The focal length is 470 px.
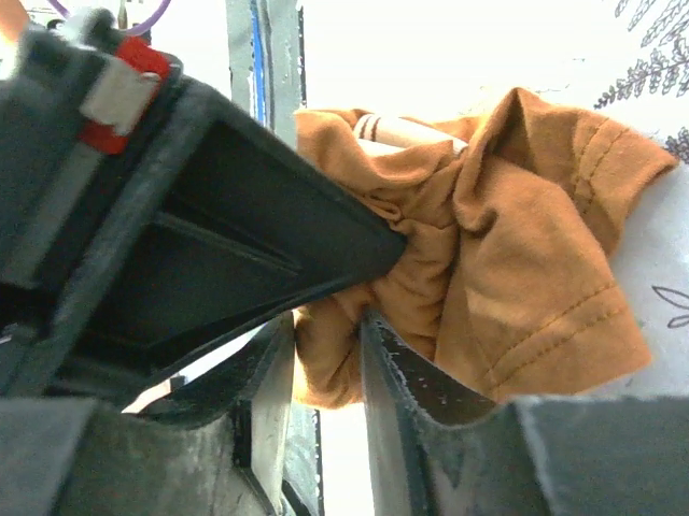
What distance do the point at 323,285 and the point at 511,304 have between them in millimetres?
46

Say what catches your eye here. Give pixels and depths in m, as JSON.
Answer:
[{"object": "underwear", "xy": [514, 280], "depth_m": 0.109}]

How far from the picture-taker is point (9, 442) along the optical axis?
0.031 m

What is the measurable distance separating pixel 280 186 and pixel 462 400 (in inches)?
2.17

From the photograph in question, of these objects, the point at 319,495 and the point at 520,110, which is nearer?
the point at 520,110

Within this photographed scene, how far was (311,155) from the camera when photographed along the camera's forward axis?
12.0 cm

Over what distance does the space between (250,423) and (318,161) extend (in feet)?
0.234

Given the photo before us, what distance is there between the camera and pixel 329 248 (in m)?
0.115

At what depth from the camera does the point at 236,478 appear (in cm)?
6.1

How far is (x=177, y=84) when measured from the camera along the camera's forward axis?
8.0cm

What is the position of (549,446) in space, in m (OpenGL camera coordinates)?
(0.014, -0.013, -0.032)

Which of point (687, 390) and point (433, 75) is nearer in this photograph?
point (687, 390)

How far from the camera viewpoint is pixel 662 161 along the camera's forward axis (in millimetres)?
95

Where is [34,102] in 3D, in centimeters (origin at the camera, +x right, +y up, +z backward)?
(-4.4, 2.2, -6.4)

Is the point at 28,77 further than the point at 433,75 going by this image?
No

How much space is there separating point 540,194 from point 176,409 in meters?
0.087

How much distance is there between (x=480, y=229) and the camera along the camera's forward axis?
114 millimetres

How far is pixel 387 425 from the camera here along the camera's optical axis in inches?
3.08
